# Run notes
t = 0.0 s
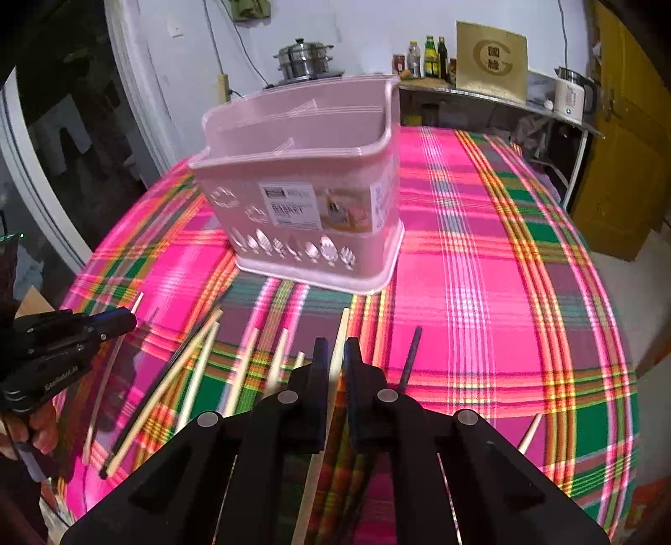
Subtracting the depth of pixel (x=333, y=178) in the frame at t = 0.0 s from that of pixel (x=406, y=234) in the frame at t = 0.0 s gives 10.0 cm.
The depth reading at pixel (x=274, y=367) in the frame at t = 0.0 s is 16.4 cm.
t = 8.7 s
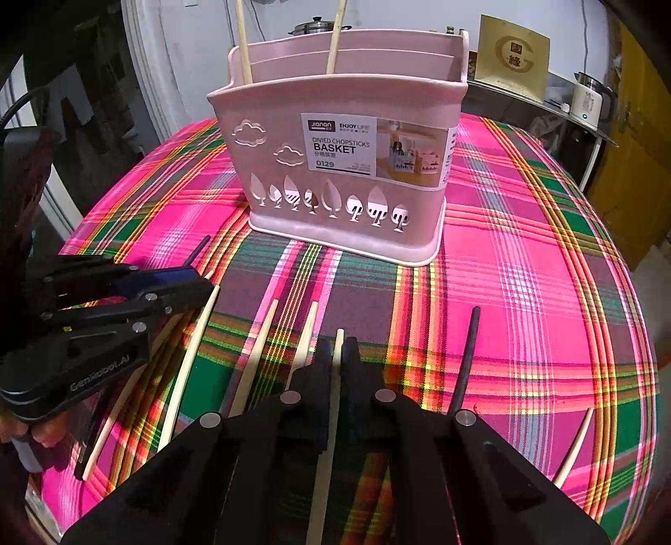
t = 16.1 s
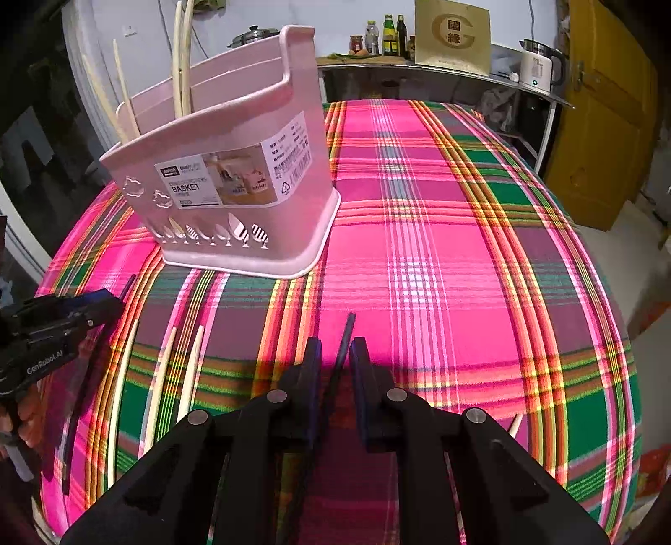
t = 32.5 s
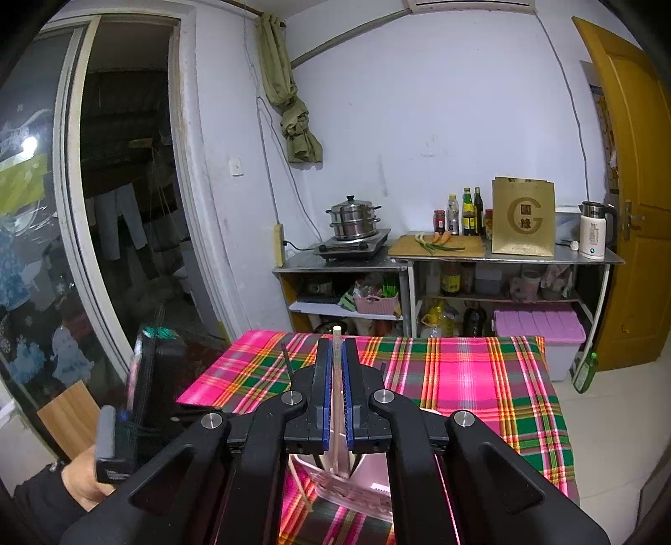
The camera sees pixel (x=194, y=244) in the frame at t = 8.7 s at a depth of 19.0 cm.
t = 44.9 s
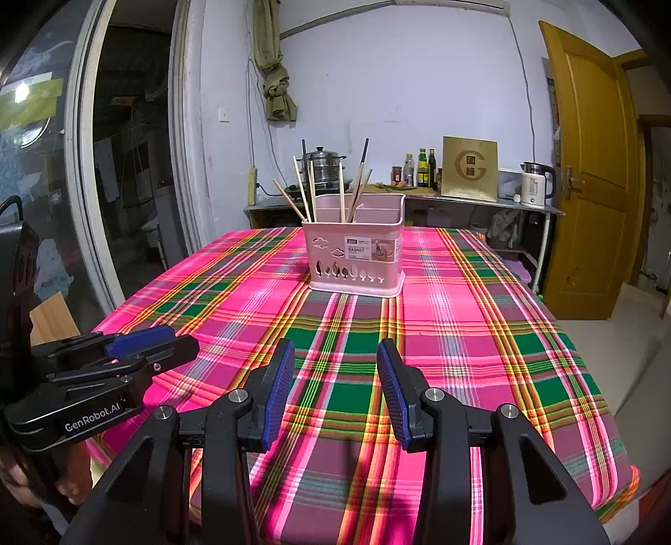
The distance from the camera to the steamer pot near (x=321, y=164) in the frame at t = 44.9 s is 139.5 cm.
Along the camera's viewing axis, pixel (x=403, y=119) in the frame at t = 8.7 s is 9.2 cm out.
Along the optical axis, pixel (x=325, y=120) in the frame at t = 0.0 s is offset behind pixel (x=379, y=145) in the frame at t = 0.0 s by 2.9 cm.
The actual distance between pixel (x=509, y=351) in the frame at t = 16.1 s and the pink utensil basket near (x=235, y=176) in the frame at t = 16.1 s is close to 16.5 cm.
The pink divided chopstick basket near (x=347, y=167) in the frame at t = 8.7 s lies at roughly 12.4 cm from the camera.
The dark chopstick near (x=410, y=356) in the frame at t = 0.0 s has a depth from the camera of 15.6 cm.
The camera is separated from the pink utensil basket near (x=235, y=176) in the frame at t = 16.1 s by 10.7 cm.
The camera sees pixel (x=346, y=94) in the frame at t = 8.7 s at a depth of 9.0 cm.
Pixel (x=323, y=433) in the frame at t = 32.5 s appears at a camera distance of 6.7 cm.
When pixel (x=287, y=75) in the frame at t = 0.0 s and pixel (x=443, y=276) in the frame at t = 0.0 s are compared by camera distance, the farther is pixel (x=287, y=75) in the frame at t = 0.0 s.
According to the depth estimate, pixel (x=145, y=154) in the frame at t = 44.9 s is 210.2 cm from the camera.
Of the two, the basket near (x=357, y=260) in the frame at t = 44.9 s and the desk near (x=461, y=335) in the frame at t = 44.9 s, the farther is the basket.
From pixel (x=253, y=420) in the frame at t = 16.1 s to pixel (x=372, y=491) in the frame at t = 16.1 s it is 6.8 cm.
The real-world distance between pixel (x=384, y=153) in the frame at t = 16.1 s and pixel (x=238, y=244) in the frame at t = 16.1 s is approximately 18.5 cm.
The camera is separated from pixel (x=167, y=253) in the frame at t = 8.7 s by 18.8 cm.
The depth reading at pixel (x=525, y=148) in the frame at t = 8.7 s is 27.6 cm.
